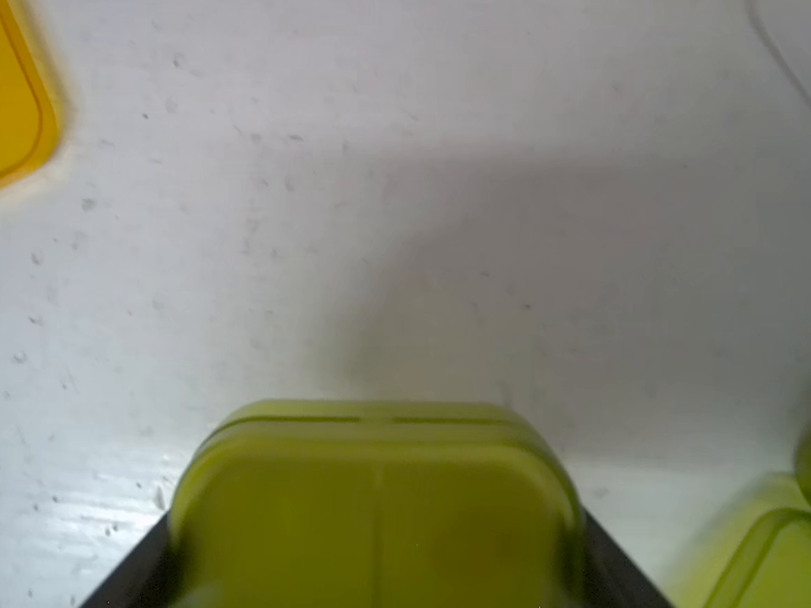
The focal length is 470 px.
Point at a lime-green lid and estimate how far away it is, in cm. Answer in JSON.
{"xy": [376, 533], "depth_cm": 7.6}
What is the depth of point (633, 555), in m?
0.144
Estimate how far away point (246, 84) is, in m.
0.145
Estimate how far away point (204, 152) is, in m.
0.145
